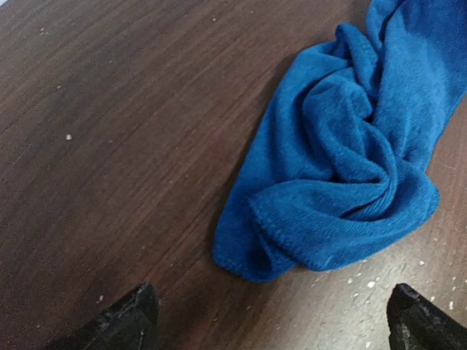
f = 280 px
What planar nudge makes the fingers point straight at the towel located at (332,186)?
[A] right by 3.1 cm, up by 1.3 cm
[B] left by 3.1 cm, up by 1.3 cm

A

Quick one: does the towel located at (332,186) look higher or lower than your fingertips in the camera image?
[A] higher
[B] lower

A

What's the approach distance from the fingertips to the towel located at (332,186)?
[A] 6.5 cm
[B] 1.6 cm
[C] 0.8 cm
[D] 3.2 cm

A

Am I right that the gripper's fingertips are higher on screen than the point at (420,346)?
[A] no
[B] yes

B

